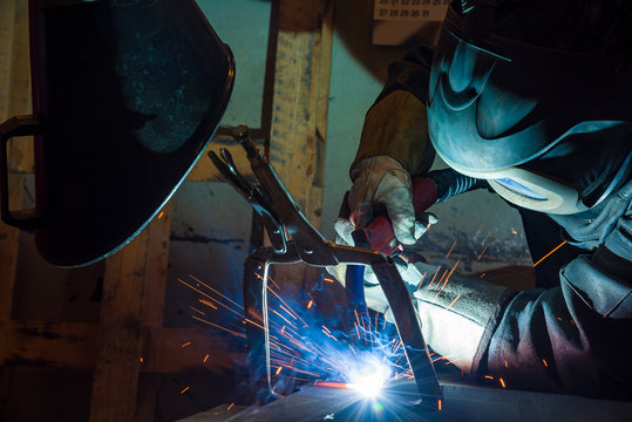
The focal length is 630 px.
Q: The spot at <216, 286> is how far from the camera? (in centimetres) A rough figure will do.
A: Maybe 81 centimetres.
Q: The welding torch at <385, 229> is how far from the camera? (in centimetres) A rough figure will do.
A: Maybe 60 centimetres.
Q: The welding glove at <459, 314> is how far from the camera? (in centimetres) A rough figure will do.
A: Maybe 57 centimetres.
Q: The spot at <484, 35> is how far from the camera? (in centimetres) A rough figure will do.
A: Maybe 50 centimetres.
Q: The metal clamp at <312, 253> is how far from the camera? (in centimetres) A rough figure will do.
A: Maybe 46 centimetres.
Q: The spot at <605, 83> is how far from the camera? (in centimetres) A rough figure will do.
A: Maybe 47 centimetres.
